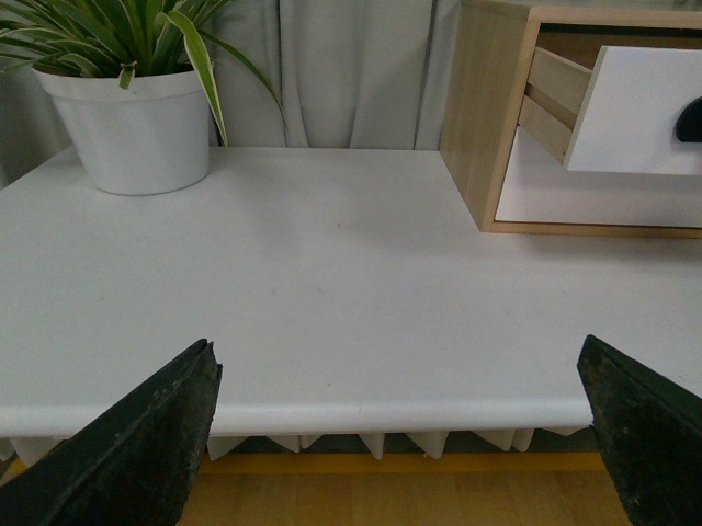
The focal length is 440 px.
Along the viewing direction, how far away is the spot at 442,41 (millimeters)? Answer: 595 millimeters.
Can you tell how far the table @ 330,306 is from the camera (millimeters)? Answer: 356 millimeters.
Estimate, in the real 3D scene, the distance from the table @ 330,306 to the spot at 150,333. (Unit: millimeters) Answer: 137 millimeters.
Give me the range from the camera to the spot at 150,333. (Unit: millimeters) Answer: 322 millimeters.
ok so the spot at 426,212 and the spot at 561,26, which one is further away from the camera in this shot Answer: The spot at 426,212.
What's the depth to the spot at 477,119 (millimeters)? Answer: 490 millimeters.
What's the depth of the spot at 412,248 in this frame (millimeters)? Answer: 440 millimeters.
